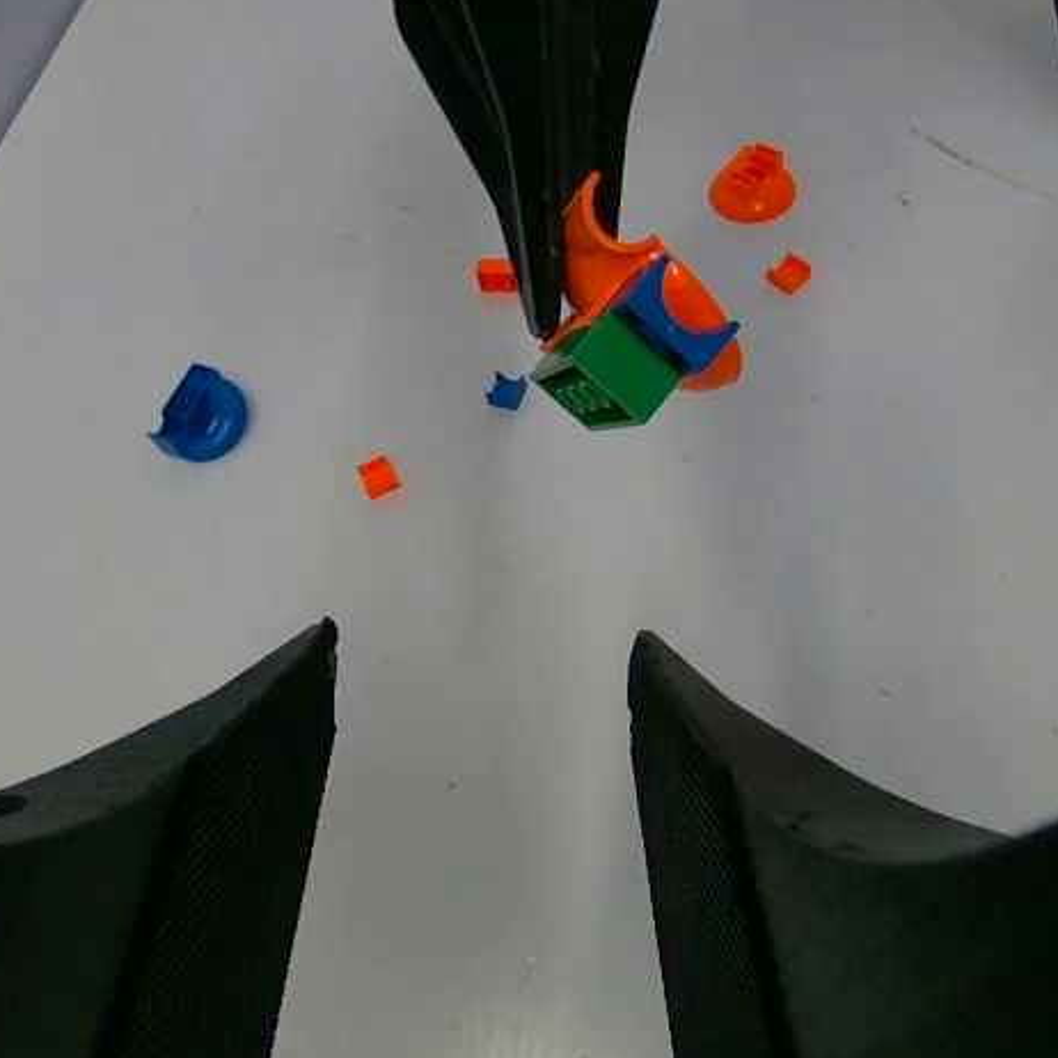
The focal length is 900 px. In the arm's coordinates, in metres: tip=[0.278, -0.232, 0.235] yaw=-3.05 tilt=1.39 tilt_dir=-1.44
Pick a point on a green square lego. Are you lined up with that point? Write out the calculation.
Green square lego: pixel (605, 376)
Going straight down, the gripper lands at: (611, 869)
Gap right in the picture ≈ 0.024 m
Gap up in the picture ≈ 0.035 m
Picture right, in the arm's axes = (cos(yaw), sin(yaw)) = (cos(-3.05), sin(-3.05)) = (-0.996, -0.091)
Picture up, in the arm's axes = (-sin(yaw), cos(yaw)) = (0.091, -0.996)
Move = gap right × picture right + gap up × picture up = 0.024 × (-0.996, -0.091) + 0.035 × (0.091, -0.996) = (-0.021, -0.037) m
Goal = tip + move = (0.278, -0.232) + (-0.021, -0.037) = (0.257, -0.269) m
Distance to move = √((-0.021)² + (-0.037)²) = 0.043 m
Lined up (within 0.02 m)? 0.043 ≥ 0.02, so no
